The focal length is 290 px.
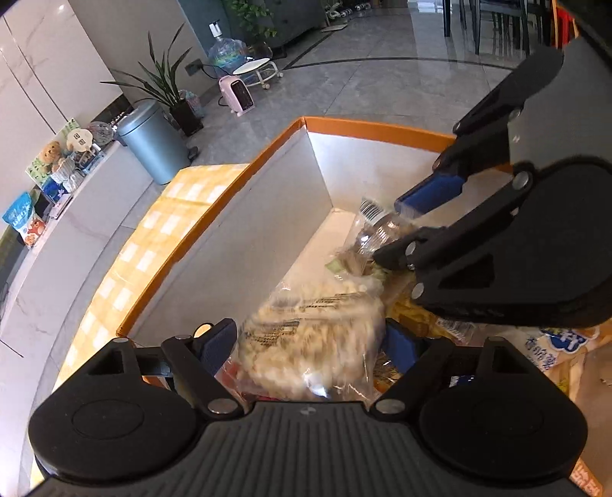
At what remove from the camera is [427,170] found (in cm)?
19.2

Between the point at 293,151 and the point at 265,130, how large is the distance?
1.199 meters

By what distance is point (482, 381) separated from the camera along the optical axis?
0.061m

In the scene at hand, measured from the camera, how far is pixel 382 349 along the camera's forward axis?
12.5 cm

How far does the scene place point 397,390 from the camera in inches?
2.59

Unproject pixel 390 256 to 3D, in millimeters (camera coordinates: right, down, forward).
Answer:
(38, 0, 129)

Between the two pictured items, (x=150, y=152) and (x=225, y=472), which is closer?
(x=225, y=472)

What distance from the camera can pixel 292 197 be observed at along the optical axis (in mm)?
243

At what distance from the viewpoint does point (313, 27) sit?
2289 mm

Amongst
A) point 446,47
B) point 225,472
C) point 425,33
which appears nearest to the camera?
point 225,472

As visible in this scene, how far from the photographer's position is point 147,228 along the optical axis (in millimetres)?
372

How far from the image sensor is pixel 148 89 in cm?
123.6

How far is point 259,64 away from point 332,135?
5.776ft

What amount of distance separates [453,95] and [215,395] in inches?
59.05

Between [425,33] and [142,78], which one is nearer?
[142,78]

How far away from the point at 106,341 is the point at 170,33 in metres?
2.055

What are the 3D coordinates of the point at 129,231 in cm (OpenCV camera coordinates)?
(-84.8, -11.4, 116.8)

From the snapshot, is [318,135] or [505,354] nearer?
[505,354]

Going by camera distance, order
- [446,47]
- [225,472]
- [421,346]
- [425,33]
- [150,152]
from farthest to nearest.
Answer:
[425,33]
[446,47]
[150,152]
[421,346]
[225,472]

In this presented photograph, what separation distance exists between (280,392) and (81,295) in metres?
1.419

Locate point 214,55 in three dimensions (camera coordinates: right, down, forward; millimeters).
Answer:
(-679, -1450, 1616)

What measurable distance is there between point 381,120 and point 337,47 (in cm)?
133.1

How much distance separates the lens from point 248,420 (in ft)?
0.181
